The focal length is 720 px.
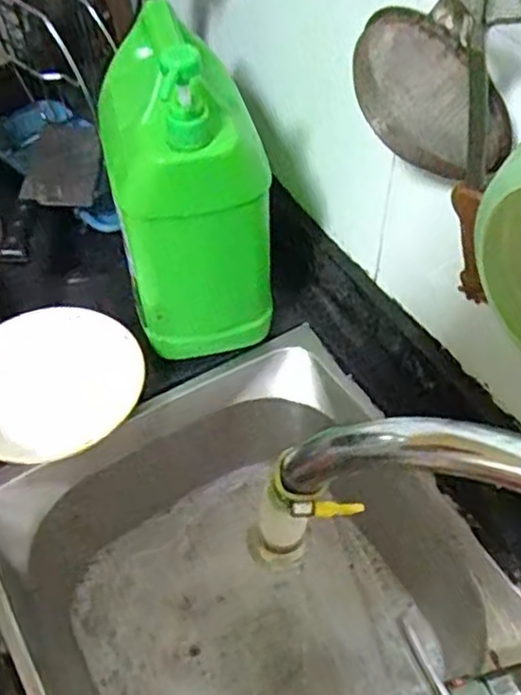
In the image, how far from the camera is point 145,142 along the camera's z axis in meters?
0.58

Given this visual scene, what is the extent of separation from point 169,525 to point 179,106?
47.3 cm

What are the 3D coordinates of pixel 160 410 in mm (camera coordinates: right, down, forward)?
(-102, 65, 738)

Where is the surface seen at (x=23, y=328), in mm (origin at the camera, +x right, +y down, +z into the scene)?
(-233, -18, 714)

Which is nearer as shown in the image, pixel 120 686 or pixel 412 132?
pixel 412 132

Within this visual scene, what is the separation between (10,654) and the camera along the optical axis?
0.57m

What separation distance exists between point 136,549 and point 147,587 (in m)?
0.05

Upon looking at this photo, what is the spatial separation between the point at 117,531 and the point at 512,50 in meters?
0.62

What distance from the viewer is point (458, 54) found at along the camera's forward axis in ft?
1.46

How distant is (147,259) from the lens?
2.144ft

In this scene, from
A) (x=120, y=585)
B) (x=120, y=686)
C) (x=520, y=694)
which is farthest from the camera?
(x=120, y=585)

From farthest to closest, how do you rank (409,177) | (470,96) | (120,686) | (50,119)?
(50,119) → (120,686) → (409,177) → (470,96)

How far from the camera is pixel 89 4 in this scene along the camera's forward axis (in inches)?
31.51

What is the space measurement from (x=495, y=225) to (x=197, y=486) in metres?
0.53

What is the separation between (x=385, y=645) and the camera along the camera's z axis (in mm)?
703

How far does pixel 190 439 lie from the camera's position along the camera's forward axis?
77.3 cm

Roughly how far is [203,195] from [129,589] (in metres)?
0.44

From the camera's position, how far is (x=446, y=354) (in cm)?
68.9

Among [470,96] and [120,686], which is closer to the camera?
[470,96]

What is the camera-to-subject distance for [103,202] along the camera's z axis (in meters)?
0.85

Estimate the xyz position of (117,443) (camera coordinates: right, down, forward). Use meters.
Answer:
(-0.143, 0.096, 0.719)

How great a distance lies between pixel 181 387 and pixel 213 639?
26.7 cm

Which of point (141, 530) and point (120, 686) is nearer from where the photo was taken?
point (120, 686)
